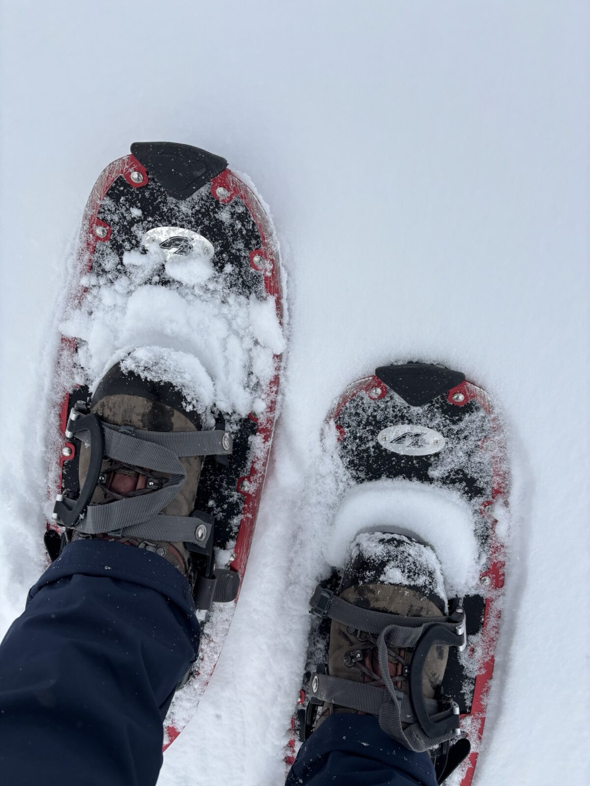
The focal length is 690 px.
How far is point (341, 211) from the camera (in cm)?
70.3
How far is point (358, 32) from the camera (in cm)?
70.3
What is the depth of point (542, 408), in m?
0.699
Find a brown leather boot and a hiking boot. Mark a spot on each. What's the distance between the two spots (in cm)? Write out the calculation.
Brown leather boot: pixel (132, 477), depth ≈ 65.1 cm
Hiking boot: pixel (142, 470), depth ≈ 65.3 cm
Offset across the image ≈ 1.1 cm
Depth offset = 65.3 − 65.1 = 0.2 cm
Total distance = √(offset across the image² + depth offset²) = √(1.1² + 0.2²) = 1.1 cm
